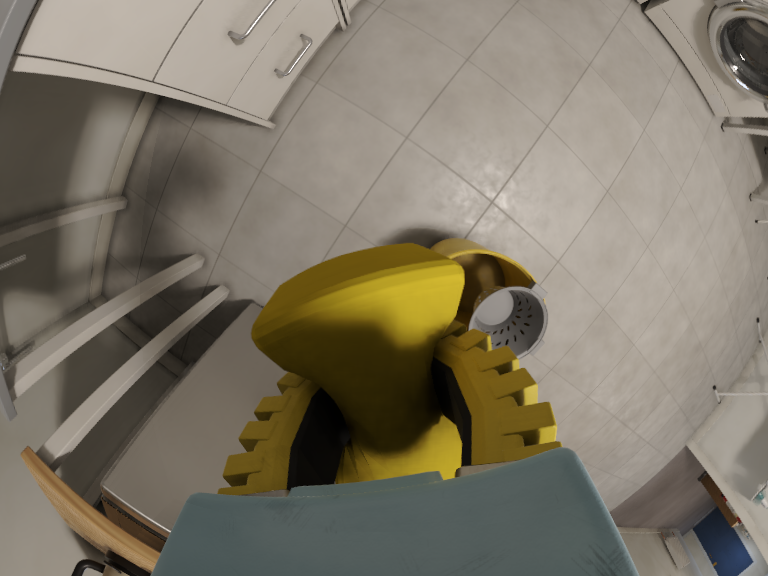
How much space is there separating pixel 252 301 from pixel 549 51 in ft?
4.440

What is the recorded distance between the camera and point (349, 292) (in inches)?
3.00

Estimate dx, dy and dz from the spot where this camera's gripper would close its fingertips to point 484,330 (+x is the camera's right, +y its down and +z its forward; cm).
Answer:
(28.8, 9.5, 72.4)

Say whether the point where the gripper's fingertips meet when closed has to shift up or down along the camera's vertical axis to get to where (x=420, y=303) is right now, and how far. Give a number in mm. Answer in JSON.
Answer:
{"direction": "up", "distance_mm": 23}

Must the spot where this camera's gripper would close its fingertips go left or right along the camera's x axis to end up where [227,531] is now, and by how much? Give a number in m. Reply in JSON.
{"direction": "left", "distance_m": 0.030}

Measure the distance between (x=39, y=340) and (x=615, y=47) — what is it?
8.051 feet

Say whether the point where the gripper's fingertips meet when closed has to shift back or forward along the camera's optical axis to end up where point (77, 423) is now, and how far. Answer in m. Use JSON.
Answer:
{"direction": "forward", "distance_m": 0.203}

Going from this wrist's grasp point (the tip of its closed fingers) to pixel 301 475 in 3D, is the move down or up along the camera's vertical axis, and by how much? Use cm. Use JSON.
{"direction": "down", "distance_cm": 2.1}

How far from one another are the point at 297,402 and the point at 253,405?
678 millimetres

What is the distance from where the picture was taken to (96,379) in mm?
783

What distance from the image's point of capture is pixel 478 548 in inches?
1.18

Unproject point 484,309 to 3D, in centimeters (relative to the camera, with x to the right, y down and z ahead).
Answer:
(29.1, 6.2, 86.9)

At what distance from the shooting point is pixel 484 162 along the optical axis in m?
0.868

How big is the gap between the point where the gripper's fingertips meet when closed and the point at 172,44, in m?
0.515

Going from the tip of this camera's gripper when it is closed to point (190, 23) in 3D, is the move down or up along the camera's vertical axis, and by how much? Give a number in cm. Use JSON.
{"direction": "up", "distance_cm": 41.5}

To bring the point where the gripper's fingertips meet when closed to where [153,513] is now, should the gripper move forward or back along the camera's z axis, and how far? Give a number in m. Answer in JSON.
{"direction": "forward", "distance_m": 0.173}

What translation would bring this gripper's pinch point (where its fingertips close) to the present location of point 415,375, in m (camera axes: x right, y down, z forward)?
(0.008, -0.002, -0.049)

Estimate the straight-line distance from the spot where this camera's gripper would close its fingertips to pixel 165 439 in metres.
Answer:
0.575

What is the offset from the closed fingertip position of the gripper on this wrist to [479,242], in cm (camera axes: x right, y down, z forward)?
(30.4, -17.3, 82.1)

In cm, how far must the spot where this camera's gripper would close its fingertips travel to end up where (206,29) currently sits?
54.6
